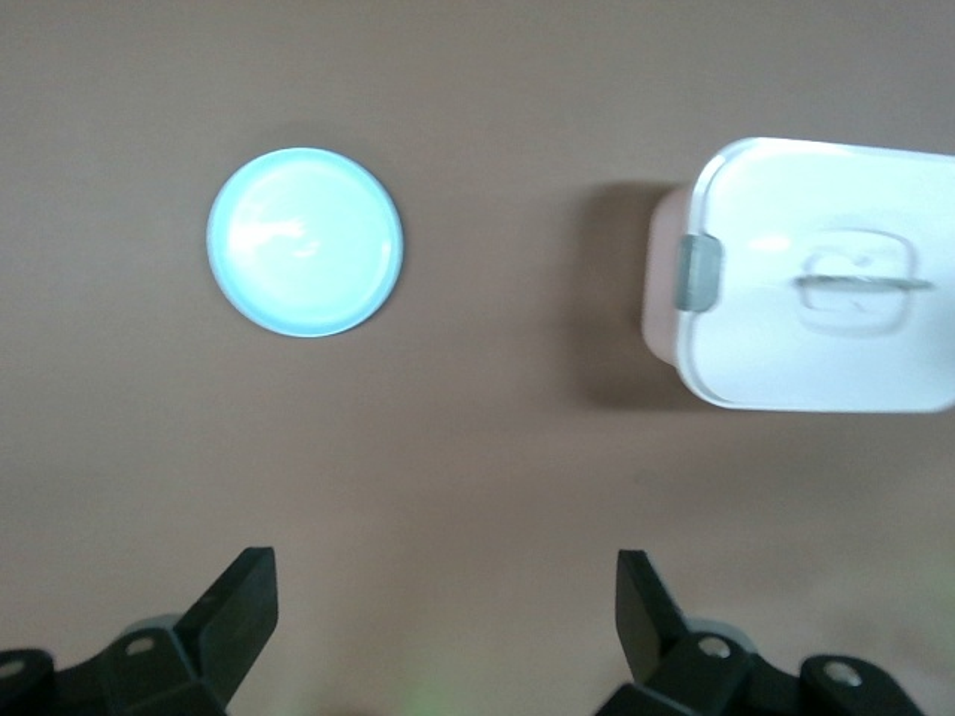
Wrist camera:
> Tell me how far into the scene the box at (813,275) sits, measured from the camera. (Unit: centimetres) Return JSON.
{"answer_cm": 51}
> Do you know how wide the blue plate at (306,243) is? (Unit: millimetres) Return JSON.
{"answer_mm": 192}
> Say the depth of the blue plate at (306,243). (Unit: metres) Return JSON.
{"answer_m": 0.58}
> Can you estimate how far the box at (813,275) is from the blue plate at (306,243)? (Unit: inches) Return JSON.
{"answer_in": 19}
